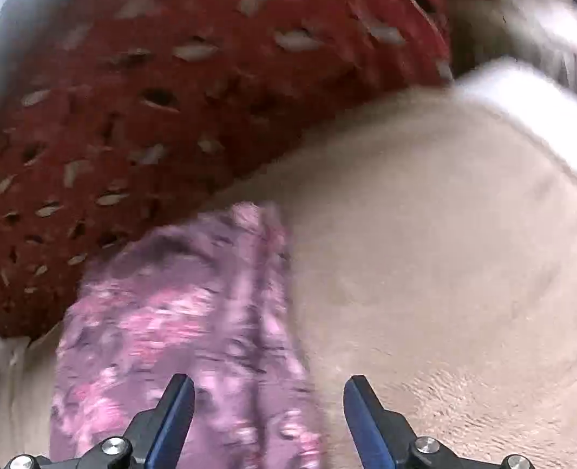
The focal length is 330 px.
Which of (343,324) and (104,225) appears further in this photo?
(104,225)

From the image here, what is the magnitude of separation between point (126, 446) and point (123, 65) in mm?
319

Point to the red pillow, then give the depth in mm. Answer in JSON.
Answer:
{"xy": [177, 86], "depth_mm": 286}

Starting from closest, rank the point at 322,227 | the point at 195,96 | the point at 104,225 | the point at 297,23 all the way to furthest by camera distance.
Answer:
the point at 322,227 < the point at 297,23 < the point at 195,96 < the point at 104,225

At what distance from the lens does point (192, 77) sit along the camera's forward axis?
0.925 feet

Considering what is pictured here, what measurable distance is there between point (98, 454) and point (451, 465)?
0.280 ft

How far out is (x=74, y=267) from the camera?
0.423m

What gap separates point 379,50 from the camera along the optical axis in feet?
0.890

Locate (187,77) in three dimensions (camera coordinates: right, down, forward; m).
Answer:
(-0.091, -0.153, 0.281)

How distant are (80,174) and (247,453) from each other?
0.360 metres

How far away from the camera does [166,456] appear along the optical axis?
69mm

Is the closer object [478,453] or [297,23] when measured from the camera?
[478,453]

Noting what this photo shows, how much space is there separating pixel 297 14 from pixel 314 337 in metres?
0.269

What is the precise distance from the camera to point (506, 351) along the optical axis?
0.271 ft

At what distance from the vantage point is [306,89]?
297mm

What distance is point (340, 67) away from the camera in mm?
284

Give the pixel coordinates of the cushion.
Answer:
(475, 275)

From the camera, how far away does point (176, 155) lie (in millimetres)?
334

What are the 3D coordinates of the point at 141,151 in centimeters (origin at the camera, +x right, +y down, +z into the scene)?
(-15.4, -9.4, 32.6)
